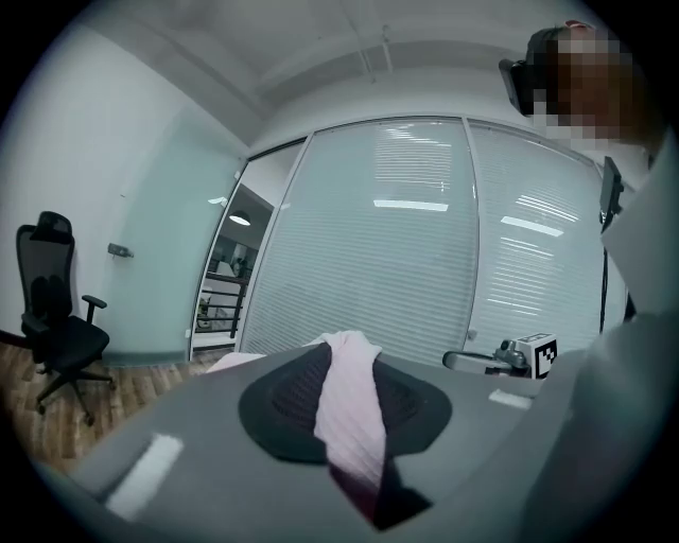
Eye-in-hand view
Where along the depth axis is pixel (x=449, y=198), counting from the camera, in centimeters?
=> 62.4 centimeters.
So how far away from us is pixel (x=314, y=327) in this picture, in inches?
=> 28.9 inches.
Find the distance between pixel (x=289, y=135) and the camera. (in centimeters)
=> 124.1 centimeters.
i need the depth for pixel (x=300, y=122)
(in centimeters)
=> 124.6 centimeters.
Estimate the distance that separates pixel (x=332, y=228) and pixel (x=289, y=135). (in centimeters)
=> 124.1 centimeters.
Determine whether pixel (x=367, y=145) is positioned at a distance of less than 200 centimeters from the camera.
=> Yes.
